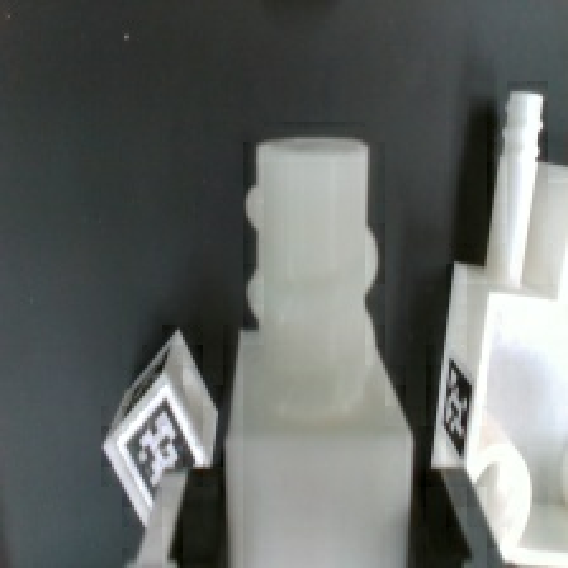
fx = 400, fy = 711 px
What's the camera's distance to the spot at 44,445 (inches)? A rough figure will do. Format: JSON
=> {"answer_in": 7}
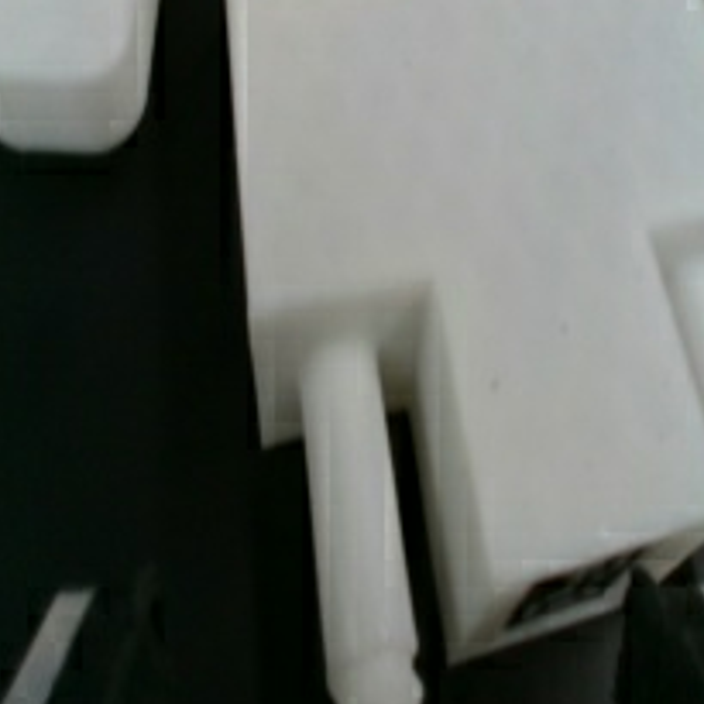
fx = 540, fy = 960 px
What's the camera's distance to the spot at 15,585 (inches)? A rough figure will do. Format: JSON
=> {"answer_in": 4}
